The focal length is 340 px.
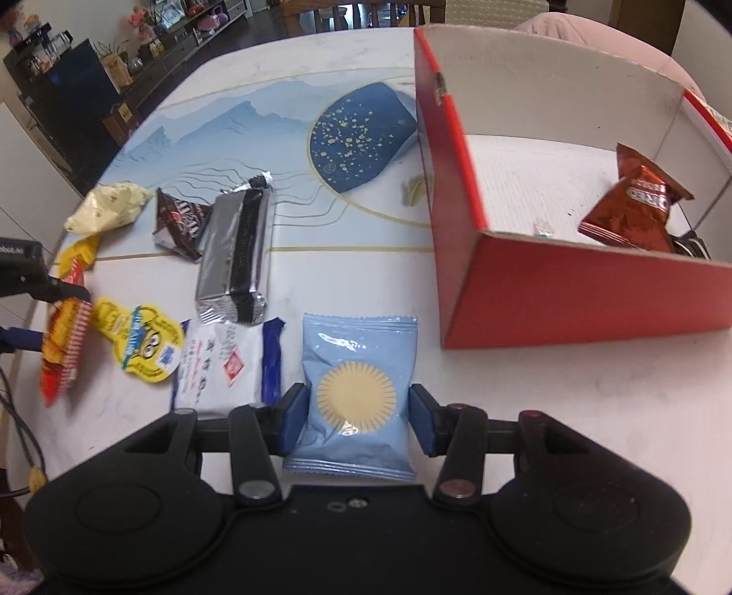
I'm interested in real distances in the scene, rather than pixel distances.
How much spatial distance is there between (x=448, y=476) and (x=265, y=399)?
5.46 inches

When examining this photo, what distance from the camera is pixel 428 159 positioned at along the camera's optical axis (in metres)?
0.22

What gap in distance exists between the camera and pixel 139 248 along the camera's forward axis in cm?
26.6

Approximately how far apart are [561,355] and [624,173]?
0.557 feet

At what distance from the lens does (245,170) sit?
0.945 ft

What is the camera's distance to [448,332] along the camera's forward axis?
172mm

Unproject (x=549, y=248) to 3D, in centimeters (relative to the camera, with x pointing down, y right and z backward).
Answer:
(-2.0, 6.1, -9.6)

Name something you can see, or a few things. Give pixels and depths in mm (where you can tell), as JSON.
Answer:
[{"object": "open red box", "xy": [458, 183]}, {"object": "yellow cartoon pouch", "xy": [137, 339], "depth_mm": 212}, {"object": "white-blue packet", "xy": [224, 362], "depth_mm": 187}, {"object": "light blue packet", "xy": [359, 366], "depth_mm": 137}, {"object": "brown triangular packet", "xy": [181, 220], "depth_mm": 230}, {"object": "brown Oreo packet", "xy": [636, 206], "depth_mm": 176}]

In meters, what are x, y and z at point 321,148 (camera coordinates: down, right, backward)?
(-0.149, -0.035, -0.286)

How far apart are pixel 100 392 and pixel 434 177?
0.953 ft

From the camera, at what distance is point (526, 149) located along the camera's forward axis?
0.26m

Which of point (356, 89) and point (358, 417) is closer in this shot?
point (358, 417)

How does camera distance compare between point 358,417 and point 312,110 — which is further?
point 312,110

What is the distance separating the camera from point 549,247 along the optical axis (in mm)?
96

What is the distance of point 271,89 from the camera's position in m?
0.36

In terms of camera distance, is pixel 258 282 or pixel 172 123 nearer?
pixel 258 282

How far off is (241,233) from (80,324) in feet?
0.47

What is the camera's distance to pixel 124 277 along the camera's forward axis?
0.25 m
